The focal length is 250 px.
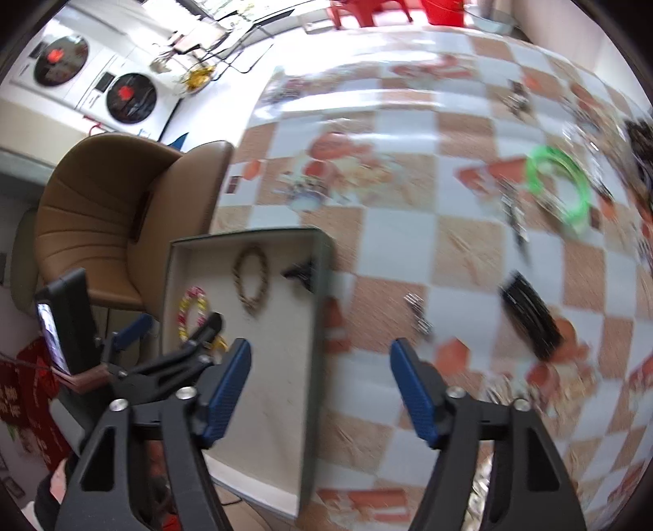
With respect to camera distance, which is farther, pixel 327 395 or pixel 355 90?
pixel 355 90

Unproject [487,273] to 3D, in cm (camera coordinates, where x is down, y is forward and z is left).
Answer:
(-0.4, 17.7, -14.0)

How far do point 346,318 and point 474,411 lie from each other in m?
0.160

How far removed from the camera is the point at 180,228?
1.727 feet

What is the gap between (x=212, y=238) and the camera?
258 millimetres

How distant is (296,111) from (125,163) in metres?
0.638

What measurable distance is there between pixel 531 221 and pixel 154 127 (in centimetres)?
240.6

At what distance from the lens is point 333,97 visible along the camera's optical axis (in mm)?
260

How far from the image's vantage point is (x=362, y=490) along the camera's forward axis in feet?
0.608

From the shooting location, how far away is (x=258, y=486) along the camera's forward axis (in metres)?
0.216

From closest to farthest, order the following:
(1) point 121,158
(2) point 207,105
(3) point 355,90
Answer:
1. (3) point 355,90
2. (1) point 121,158
3. (2) point 207,105

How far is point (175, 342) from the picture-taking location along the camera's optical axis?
0.286m

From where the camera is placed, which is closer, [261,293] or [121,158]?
[261,293]

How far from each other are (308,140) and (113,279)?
70.9 cm

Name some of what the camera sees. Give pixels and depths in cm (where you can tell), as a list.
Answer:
- green bangle [559,188]
- checked tablecloth [400,228]: 21.3 cm
- black clip [530,313]: 14.9 cm

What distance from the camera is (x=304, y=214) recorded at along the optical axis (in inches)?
9.95

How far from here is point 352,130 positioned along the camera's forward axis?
24.4 cm

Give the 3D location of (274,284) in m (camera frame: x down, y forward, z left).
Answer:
(0.006, 0.248, 0.045)
